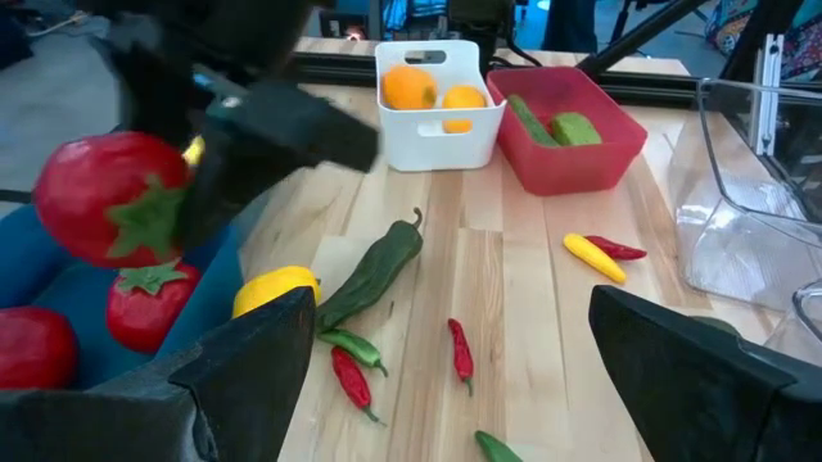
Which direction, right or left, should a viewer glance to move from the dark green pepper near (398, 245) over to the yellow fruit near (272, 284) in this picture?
Left.
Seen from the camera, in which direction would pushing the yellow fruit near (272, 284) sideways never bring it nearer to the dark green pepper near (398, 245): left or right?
Left.
